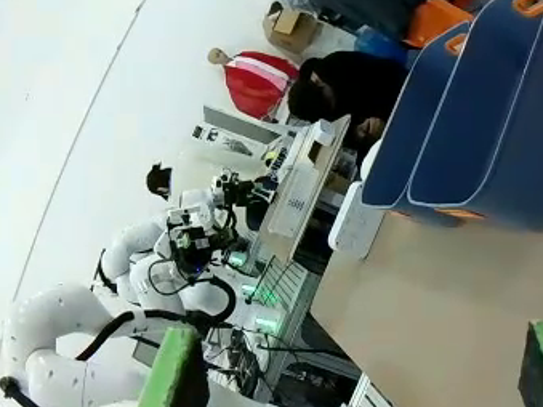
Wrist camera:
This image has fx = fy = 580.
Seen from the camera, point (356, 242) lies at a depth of 109 centimeters.
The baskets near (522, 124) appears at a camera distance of 49 centimeters.
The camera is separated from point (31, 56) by 362 centimeters.
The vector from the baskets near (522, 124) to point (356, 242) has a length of 63 centimeters.
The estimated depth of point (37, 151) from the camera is 371 centimeters.
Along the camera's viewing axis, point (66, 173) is 376 centimeters out.
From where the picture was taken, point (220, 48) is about 382 centimeters away.
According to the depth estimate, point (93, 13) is 365 centimeters from the camera.
